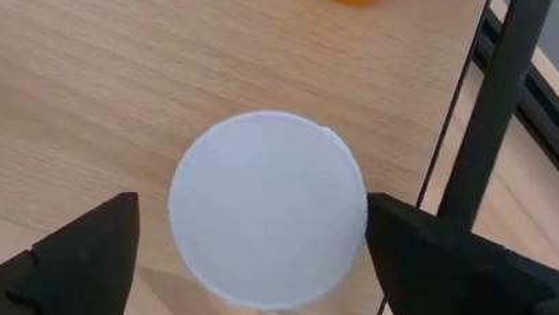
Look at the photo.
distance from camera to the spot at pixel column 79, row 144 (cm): 15.9
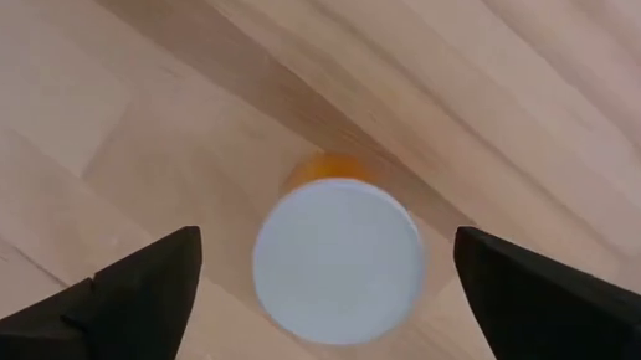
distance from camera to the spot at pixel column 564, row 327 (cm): 7.2
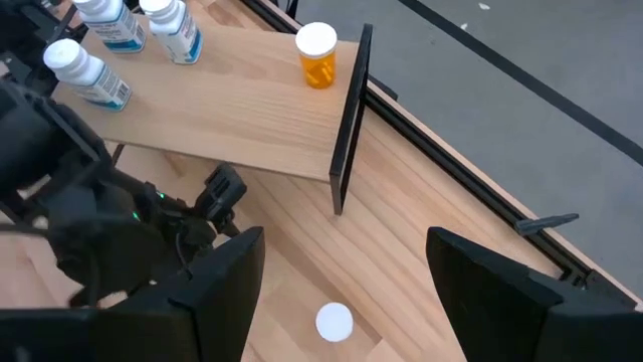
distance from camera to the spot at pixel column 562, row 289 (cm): 6.4
